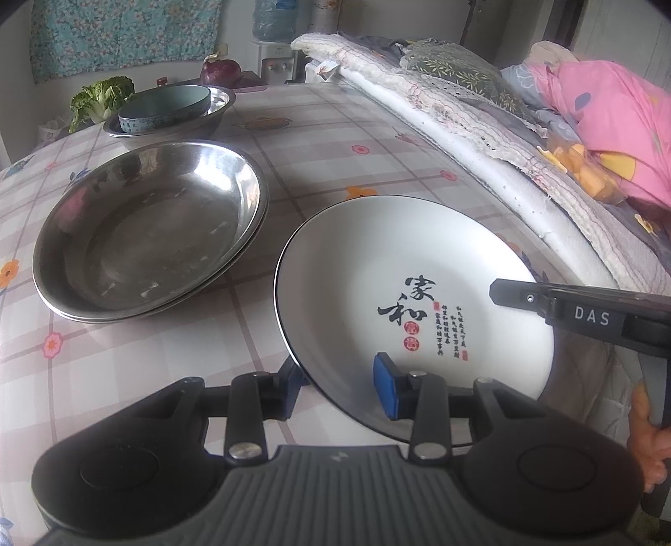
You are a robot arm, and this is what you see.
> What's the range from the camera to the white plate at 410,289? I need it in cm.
20.3 cm.
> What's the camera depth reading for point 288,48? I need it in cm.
147.7 cm.
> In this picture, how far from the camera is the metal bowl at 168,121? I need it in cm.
25.8 cm.
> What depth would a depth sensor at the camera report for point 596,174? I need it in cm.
33.7 cm.
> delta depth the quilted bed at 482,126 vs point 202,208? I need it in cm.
12.9 cm.
